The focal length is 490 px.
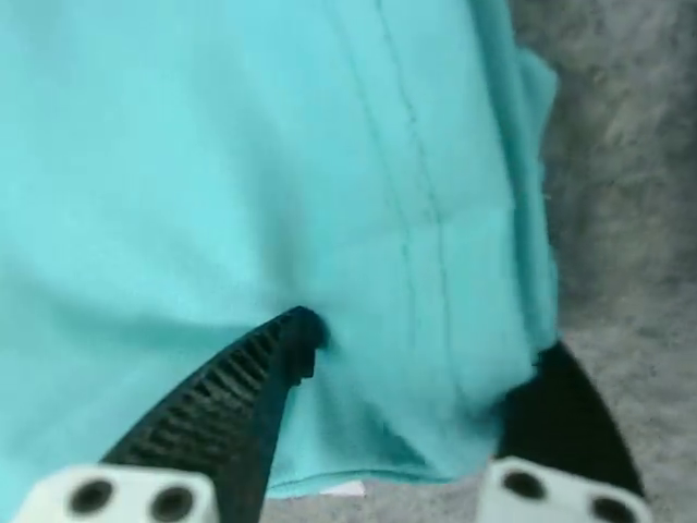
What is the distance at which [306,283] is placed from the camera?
12.0 centimetres

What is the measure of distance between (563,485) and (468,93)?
2.61 inches

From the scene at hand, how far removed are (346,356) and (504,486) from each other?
0.054m

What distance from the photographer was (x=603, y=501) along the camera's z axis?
0.240ft

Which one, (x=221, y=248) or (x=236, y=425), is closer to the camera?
(x=236, y=425)

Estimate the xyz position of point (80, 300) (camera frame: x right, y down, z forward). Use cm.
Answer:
(-6.9, 1.2, 13.0)

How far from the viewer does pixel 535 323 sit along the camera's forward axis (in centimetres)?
10.4

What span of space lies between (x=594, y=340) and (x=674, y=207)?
0.034m

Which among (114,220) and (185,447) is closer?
(185,447)

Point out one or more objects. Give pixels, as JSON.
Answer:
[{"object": "teal shirt", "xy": [219, 163]}]

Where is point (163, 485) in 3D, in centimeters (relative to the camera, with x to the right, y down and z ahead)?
(-2.7, 3.5, 7.6)

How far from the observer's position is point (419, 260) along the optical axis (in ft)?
0.342

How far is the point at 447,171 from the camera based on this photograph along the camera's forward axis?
0.313 feet

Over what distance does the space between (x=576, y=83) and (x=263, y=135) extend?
6.3cm

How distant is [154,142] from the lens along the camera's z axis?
0.112m

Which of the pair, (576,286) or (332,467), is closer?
(576,286)

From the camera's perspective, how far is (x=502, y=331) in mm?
101

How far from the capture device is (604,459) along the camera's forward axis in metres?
0.080
